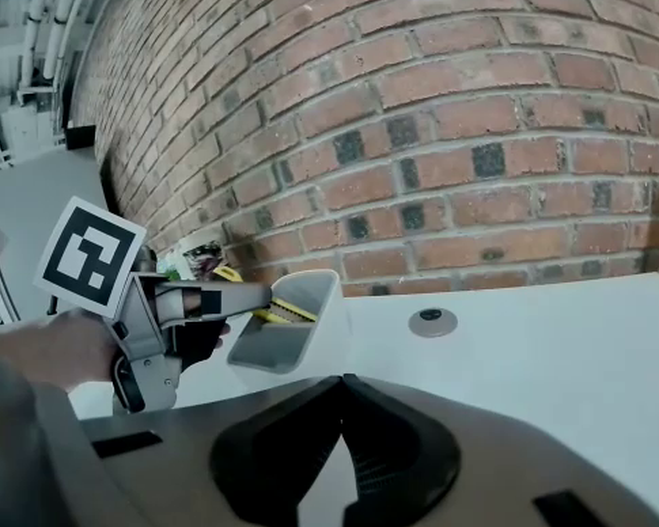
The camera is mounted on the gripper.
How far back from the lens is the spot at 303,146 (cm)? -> 28.7 cm
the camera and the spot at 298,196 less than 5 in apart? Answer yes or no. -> no
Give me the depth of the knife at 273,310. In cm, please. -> 21.5 cm
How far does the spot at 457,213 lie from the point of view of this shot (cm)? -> 23.8 cm
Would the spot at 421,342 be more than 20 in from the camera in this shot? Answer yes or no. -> no
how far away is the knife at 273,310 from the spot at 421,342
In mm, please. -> 164 mm
